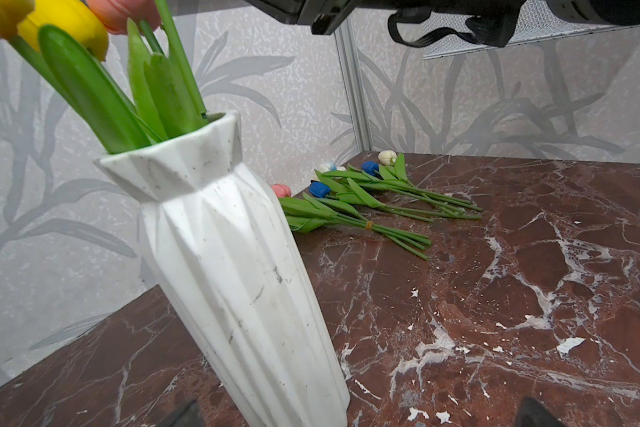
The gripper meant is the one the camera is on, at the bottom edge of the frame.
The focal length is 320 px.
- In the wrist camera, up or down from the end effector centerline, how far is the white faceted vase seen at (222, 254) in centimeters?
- 0.6 cm up
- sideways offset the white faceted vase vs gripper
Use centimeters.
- 7.0 cm to the left
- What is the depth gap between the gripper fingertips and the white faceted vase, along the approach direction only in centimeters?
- 8.3 cm
